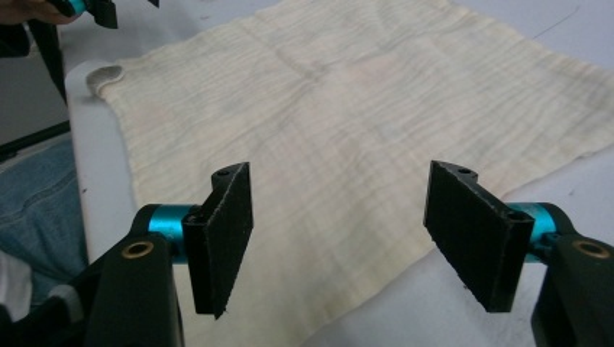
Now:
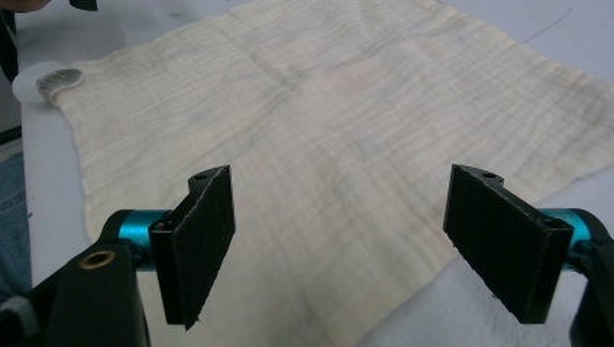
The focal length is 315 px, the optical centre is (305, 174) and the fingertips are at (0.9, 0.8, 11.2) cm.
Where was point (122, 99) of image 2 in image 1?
[160, 91]
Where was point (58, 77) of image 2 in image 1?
[103, 73]
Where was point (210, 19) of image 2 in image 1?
[238, 21]
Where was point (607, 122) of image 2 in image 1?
[609, 107]
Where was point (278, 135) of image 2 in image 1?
[304, 120]
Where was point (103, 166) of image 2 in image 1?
[147, 149]
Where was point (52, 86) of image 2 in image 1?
[98, 80]
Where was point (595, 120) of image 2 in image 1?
[599, 105]
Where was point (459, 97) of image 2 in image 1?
[471, 87]
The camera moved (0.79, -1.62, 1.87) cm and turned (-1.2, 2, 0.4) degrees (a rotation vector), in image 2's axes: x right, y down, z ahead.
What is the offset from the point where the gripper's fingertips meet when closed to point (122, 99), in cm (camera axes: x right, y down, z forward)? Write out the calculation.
In image 1: (160, 91)
Lens distortion: small
Corrected for the turn = (160, 91) rotated by (1.2, -2, -0.4) degrees = (145, 84)
Parallax in x = 145 − 122 = 23 px
Pixels from centre = 145 − 305 = -160 px
Depth = (focal length × move right − pixels from centre × move ahead) ÷ parallax = (315 × 0.79 − (-160) × 1.87) ÷ 23 = (248.85 − (-299.2)) ÷ 23 = 548.05 ÷ 23 = 23.8 cm
Right of the camera ≈ -14.0 cm
Down from the camera ≈ -5.7 cm
From the fingertips = (right, down, depth) − fingertips = (-14.0, -5.7, 23.8) − (0.9, 0.8, 11.2) = (-14.9, -6.5, 12.6) cm
Is that point where the fingertips would close? no
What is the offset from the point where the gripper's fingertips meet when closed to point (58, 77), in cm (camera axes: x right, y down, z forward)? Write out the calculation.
In image 1: (103, 73)
Lens distortion: small
Corrected for the turn = (103, 73) rotated by (1.2, -2, -0.4) degrees = (85, 65)
Parallax in x = 85 − 58 = 27 px
Pixels from centre = 85 − 305 = -220 px
Depth = (focal length × move right − pixels from centre × move ahead) ÷ parallax = (315 × 0.79 − (-220) × 1.87) ÷ 27 = (248.85 − (-411.4)) ÷ 27 = 660.25 ÷ 27 = 24.5 cm
Right of the camera ≈ -19.4 cm
Down from the camera ≈ -7.6 cm
From the fingertips = (right, down, depth) − fingertips = (-19.4, -7.6, 24.5) − (0.9, 0.8, 11.2) = (-20.3, -8.4, 13.3) cm
Is that point where the fingertips would close? no
